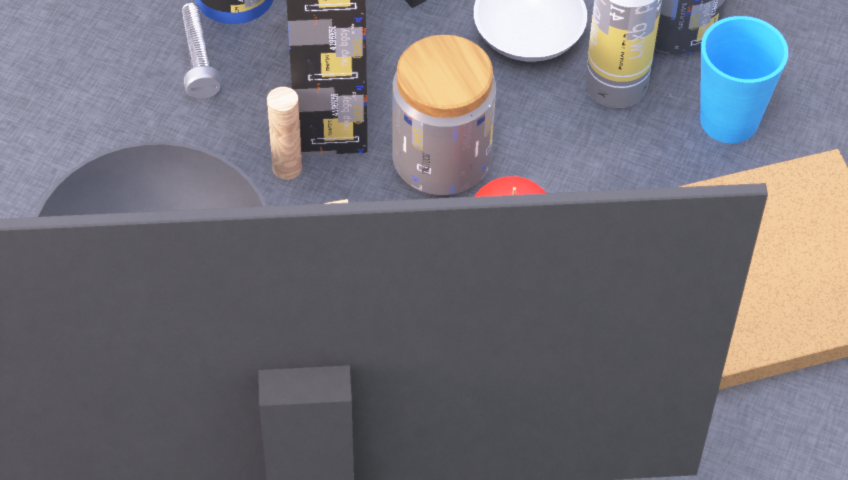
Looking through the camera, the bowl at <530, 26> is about 1.77 m away.
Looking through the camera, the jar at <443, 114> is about 1.58 m away.
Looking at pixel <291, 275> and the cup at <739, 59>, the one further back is the cup at <739, 59>.
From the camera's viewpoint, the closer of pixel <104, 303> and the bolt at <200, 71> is pixel <104, 303>.
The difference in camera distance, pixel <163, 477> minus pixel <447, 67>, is -0.25 m.
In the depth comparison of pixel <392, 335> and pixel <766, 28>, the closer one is pixel <392, 335>.
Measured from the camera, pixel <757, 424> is 1.55 m away.
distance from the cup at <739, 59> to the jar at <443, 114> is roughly 0.27 m
